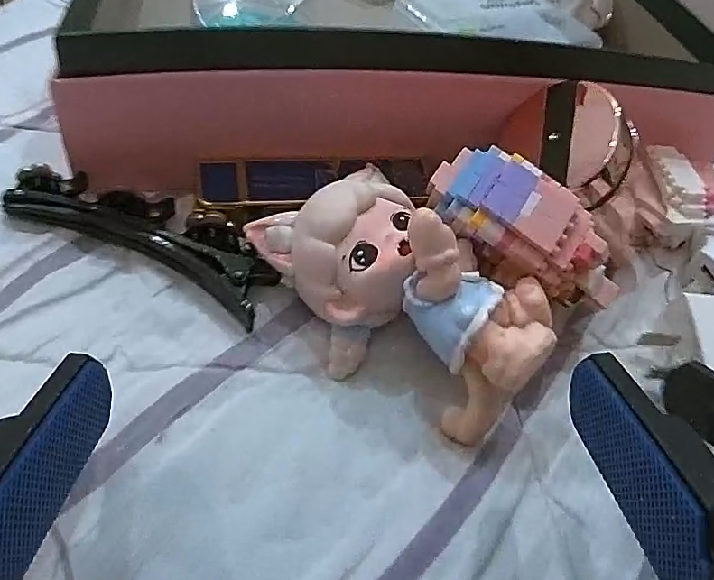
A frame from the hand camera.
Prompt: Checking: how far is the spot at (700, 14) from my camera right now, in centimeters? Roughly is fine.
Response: 135 cm

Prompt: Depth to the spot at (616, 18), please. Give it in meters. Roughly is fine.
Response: 0.27 m

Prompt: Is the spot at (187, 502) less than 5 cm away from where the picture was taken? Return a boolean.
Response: False

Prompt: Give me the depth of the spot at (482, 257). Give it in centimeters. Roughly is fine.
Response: 15 cm

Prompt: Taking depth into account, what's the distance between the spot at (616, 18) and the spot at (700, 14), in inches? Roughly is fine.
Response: 62 in

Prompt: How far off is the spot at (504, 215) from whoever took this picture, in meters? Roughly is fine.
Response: 0.14 m

